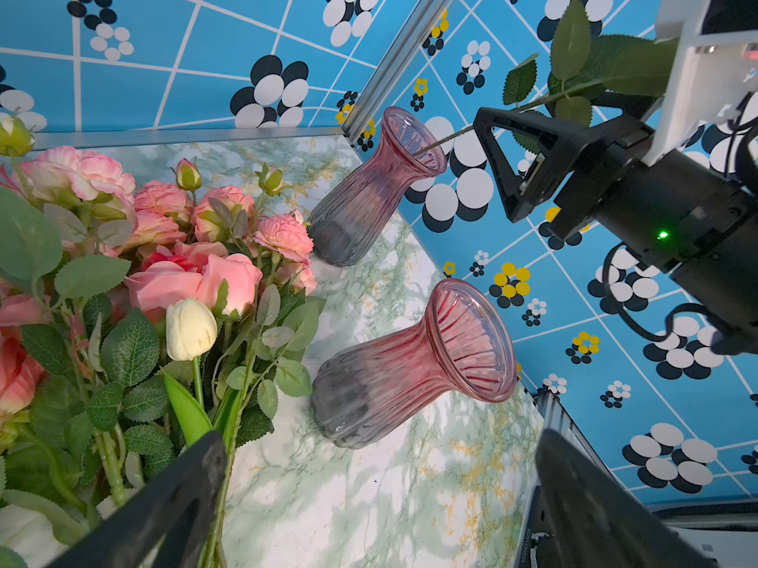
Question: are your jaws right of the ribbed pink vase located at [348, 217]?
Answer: Yes.

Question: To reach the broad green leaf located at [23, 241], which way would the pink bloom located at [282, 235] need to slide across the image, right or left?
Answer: left

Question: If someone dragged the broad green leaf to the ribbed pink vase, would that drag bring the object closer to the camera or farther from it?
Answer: farther

